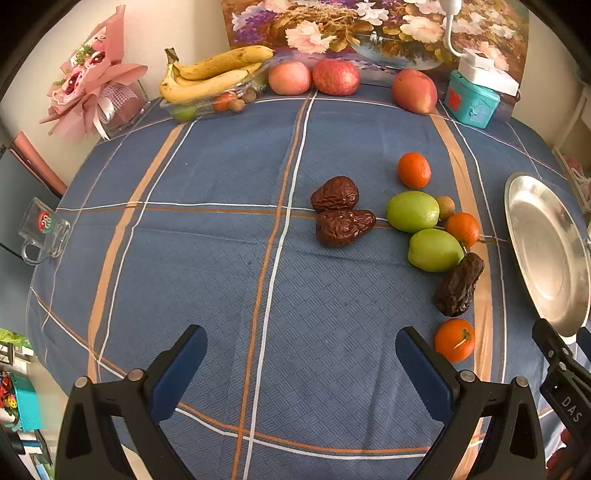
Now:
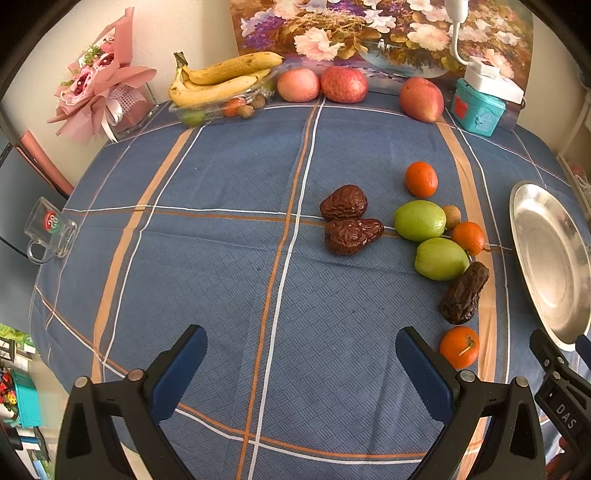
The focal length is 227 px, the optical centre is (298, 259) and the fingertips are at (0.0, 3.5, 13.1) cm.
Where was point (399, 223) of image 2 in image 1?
[391, 215]
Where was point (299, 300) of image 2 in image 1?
[290, 294]
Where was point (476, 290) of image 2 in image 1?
[471, 282]
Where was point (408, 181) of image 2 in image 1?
[400, 172]
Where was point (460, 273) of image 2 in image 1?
[454, 264]
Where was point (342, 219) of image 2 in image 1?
[333, 210]
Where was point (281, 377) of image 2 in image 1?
[273, 371]
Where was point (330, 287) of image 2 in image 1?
[322, 280]
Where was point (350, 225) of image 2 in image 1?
[341, 217]
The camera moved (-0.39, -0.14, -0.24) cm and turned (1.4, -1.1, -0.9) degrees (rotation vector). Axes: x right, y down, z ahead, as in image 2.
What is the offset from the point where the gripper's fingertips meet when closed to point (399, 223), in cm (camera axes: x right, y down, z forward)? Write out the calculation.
Same point in image 1: (391, 215)
Lens distortion: small
Corrected for the turn = (391, 215) rotated by (-1.4, 1.1, 0.9) degrees = (396, 222)
Shift in x = 396 - 399 = -3 px, too small to triangulate
Estimated depth ≈ 18.6 cm
Right of the camera ≈ 8.9 cm
Down from the camera ≈ -3.2 cm
From the fingertips = (right, down, depth) - fingertips = (8.9, -3.2, 18.6) - (0.0, 3.5, 13.1) = (8.9, -6.7, 5.5) cm
Between the fingers? no
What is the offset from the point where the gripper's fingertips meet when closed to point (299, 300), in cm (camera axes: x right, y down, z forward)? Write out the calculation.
Same point in image 1: (290, 294)
Lens distortion: small
Corrected for the turn = (290, 294) rotated by (-1.4, 1.1, 0.9) degrees = (294, 300)
Shift in x = 294 - 299 = -5 px, too small to triangulate
Estimated depth ≈ 18.8 cm
Right of the camera = (x - centre x) * depth / focal length = (299 - 298) * 18.8 / 227 = 0.1 cm
Down from the camera = (y - centre y) * depth / focal length = (300 - 259) * 18.8 / 227 = 3.4 cm
From the fingertips = (right, down, depth) - fingertips = (0.1, 3.4, 18.8) - (0.0, 3.5, 13.1) = (0.1, -0.1, 5.7) cm
Between the fingers? no
